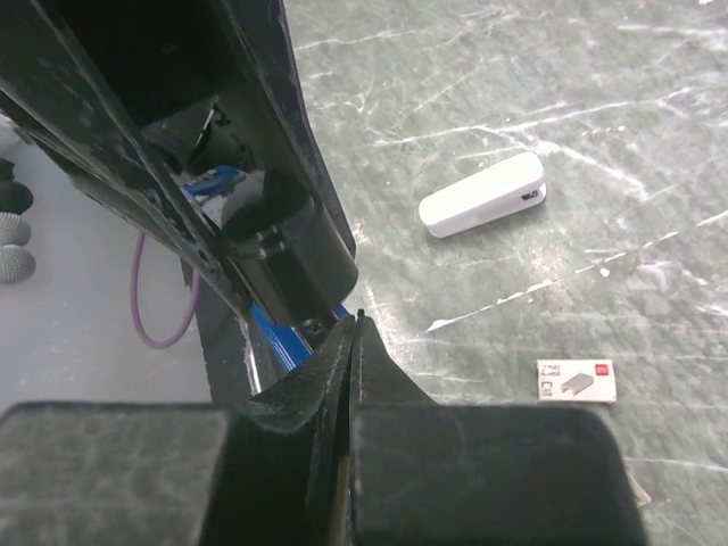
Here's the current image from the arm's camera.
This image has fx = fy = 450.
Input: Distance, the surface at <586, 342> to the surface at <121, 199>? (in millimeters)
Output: Around 333 mm, point to point.
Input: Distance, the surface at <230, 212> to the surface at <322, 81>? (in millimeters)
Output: Around 428 mm, point to point.
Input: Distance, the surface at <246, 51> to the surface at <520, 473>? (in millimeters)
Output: Around 108 mm, point to point.
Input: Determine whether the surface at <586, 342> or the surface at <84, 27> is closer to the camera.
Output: the surface at <84, 27>
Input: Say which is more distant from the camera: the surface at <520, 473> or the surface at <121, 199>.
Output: The surface at <121, 199>.
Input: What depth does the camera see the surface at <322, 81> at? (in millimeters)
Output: Maybe 499 mm.
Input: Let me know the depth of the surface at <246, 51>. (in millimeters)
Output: Depth: 106 mm.
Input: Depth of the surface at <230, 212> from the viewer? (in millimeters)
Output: About 119 mm from the camera.
